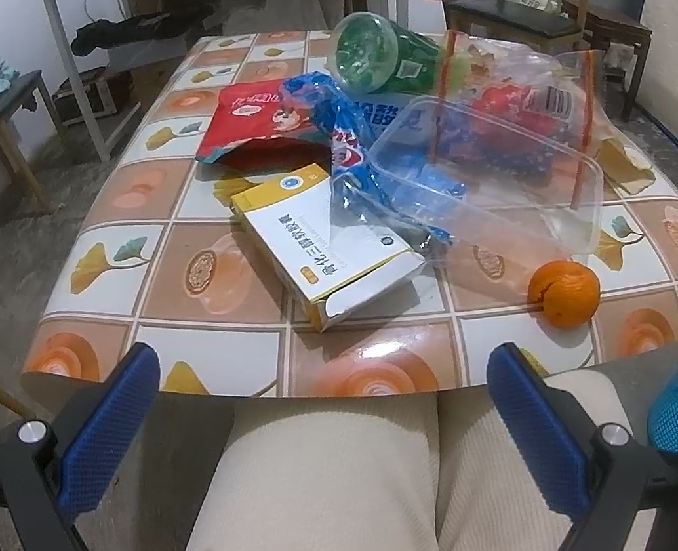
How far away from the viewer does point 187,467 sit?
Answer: That's 26.2 in.
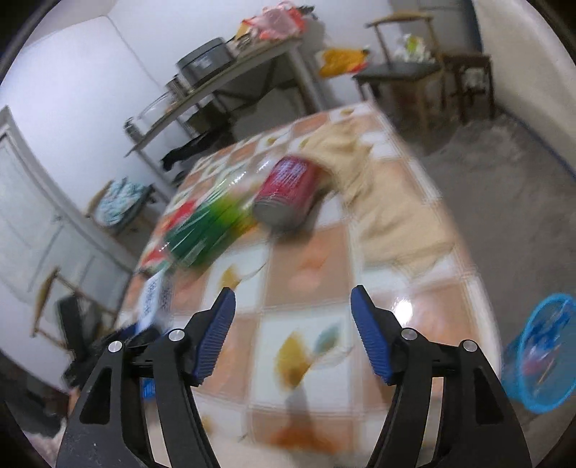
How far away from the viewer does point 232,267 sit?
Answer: That's 12.8 in.
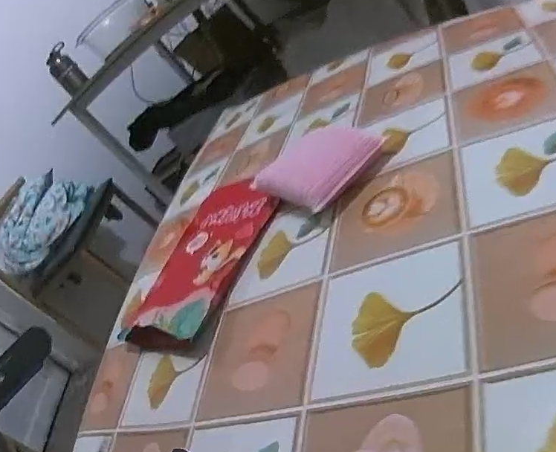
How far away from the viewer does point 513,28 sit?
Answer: That's 17.3 in.
